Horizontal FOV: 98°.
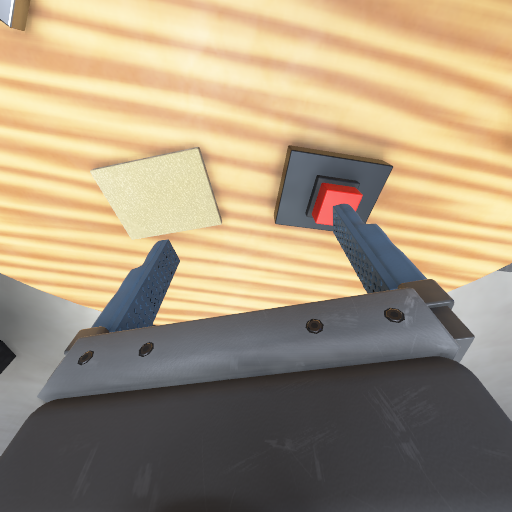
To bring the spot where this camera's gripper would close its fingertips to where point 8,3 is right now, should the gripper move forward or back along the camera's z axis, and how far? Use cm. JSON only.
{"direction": "forward", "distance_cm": 4.5}

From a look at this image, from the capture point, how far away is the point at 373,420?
0.138 feet

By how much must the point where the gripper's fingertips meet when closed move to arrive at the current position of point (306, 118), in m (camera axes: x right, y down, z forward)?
(0.065, -0.151, 0.115)

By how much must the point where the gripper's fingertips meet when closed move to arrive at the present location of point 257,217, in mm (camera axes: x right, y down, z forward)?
(6, -46, 193)

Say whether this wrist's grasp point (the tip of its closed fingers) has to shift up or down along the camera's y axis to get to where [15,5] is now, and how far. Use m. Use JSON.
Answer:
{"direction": "up", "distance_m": 0.212}

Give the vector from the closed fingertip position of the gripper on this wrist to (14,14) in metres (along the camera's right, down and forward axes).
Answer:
(-0.218, -0.207, 0.051)

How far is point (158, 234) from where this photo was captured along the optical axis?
351 mm

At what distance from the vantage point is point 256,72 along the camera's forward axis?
243 millimetres

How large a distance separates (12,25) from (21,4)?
0.02 m

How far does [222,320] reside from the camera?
0.07 meters

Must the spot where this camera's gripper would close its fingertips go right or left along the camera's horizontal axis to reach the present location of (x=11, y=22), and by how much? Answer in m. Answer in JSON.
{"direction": "left", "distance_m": 0.223}

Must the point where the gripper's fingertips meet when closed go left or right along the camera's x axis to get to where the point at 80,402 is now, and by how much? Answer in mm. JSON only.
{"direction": "left", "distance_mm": 42}

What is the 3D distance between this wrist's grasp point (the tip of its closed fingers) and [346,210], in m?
0.06

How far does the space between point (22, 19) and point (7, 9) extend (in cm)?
1.2

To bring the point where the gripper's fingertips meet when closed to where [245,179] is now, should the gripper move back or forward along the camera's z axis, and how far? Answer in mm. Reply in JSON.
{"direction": "forward", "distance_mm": 158}

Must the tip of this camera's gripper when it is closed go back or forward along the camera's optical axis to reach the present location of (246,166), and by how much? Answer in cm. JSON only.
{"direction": "forward", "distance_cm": 14.8}

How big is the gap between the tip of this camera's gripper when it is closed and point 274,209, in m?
0.20

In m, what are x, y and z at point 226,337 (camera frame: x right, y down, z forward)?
(-0.009, 0.024, 0.065)

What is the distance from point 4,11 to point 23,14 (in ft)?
0.05

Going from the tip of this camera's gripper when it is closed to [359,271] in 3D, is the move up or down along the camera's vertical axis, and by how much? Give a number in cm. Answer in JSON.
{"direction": "down", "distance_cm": 2.2}
